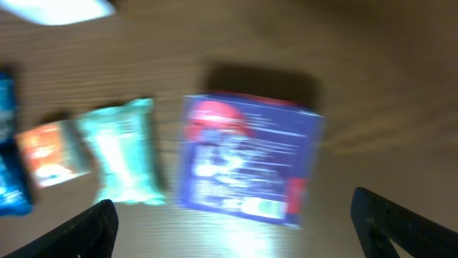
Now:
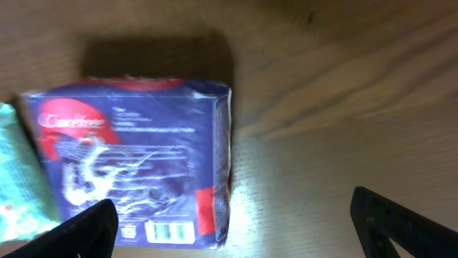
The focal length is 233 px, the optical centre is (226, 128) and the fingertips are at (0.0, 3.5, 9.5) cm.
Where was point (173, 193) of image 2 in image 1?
[281, 177]
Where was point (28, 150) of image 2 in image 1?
[150, 135]
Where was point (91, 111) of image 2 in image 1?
[237, 113]
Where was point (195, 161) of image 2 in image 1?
[300, 158]
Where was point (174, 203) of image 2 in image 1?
[280, 185]
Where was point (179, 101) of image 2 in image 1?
[300, 115]
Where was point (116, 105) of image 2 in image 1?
[255, 111]
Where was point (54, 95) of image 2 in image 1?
[210, 98]
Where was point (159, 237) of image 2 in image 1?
[260, 210]
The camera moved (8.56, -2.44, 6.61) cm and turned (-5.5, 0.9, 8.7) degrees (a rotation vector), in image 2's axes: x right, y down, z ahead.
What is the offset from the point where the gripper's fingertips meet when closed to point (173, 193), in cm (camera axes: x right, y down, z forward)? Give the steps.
Same point in image 1: (281, 177)
Lens distortion: small
With the camera's turn undone = (281, 177) rotated by (5.5, -0.9, -8.7) degrees = (281, 146)
Shift in x = 281 − 173 = 108 px
Pixels from centre = 281 − 226 = 55 px
Depth = (focal length × move right − pixels from centre × move ahead) / shift = (233 × 8.56 − 55 × 6.61) / 108 = (1994.48 − 363.55) / 108 = 1630.93 / 108 = 15.1 cm
Right of the camera = (x − centre x) × depth / focal length = (173 − 226) × 15.1 / 233 = -3.4 cm
Down from the camera = (y − centre y) × depth / focal length = (193 − 128) × 15.1 / 233 = 4.2 cm
Offset = (right, down, depth) − fingertips = (-3.4, 4.2, 15.1) − (0.0, 3.5, 9.5) = (-3.4, 0.7, 5.6) cm
Between the fingers? no
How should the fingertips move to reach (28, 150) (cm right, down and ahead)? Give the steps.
Same point in image 1: (150, 135)
Lens distortion: small
With the camera's turn undone = (150, 135) rotated by (5.5, -0.9, -8.7) degrees = (146, 124)
Shift in x = 146 − 28 = 118 px
Pixels from centre = 146 − 226 = -80 px
Depth = (focal length × move right − pixels from centre × move ahead) / shift = (233 × 8.56 − (-80) × 6.61) / 118 = (1994.48 − (-528.8)) / 118 = 2523.28 / 118 = 21.4 cm
Right of the camera ≈ -18.5 cm
Down from the camera ≈ 2.1 cm
Offset = (right, down, depth) − fingertips = (-18.5, 2.1, 21.4) − (0.0, 3.5, 9.5) = (-18.5, -1.4, 11.9) cm
Between the fingers? no
